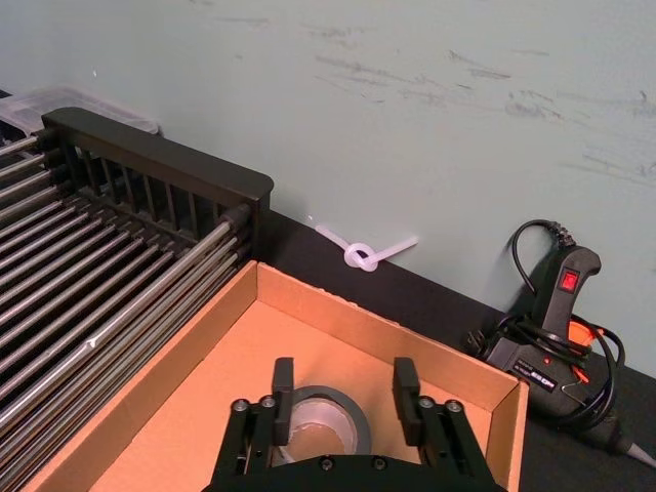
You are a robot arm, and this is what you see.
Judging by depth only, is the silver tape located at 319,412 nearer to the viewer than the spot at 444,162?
Yes
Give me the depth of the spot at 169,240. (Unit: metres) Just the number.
0.347
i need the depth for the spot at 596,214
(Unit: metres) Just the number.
0.263
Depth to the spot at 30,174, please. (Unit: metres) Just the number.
0.342
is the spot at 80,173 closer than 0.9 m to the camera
Yes
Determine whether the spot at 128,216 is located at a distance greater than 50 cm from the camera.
No
